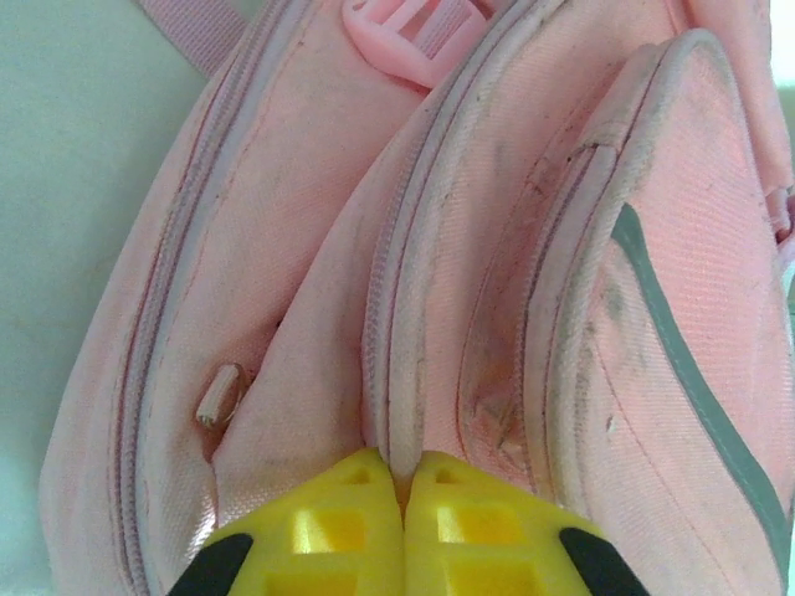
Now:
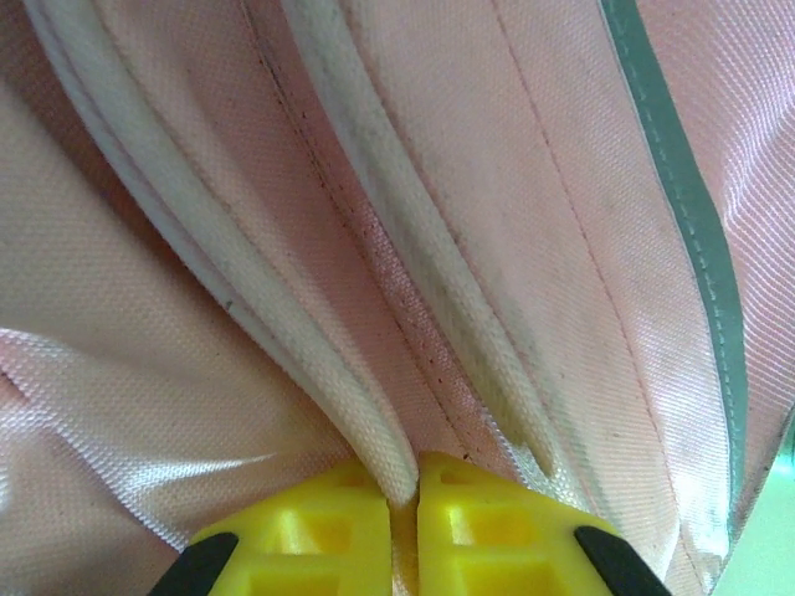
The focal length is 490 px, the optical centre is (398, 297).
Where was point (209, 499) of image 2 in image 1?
out of view
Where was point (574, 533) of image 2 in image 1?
on the gripper
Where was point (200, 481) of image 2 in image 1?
out of view
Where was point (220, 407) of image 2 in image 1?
out of view
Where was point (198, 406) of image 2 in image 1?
out of view
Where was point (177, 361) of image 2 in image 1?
out of view
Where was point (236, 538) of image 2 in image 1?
on the gripper
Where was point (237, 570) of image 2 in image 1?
on the gripper
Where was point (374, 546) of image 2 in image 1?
on the gripper
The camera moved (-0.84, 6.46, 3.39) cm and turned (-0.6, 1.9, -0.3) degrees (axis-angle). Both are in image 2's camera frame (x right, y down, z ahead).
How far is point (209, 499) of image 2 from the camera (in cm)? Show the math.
Match in image 1: out of view, so can't triangulate
Depth by eye ≈ 7.4 cm
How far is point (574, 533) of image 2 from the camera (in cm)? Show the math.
Match in image 1: it moves with the camera, so can't triangulate
Depth by eye ≈ 6.2 cm
